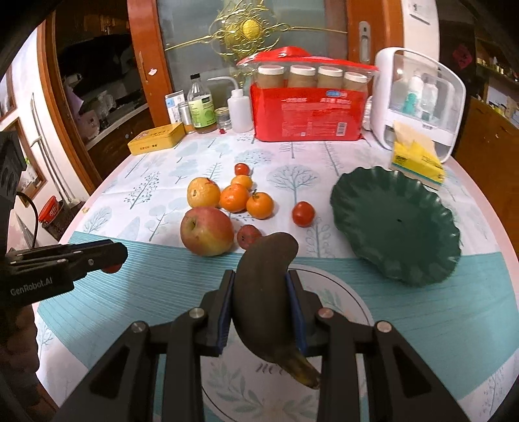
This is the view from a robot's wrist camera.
A robot must reject the incorrect claim about distance to the camera. Which does it reject: the red pack is nearer or the apple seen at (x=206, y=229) is nearer? Answer: the red pack is nearer
With a barrier placed midway between the red pack and the apple, which side of it in the image, right or left, would the arm reach to grab the red pack? Answer: right
Poking the green plate seen at (x=397, y=224) so it moves away from the image's vertical centre line: left or right side? Answer: left
Considering only the apple and the red pack, is the apple in the background or the foreground? Answer: the foreground
Which would be the incorrect pick if the instruction was 'take the one on the right in this view', the apple or the red pack? Answer: the apple
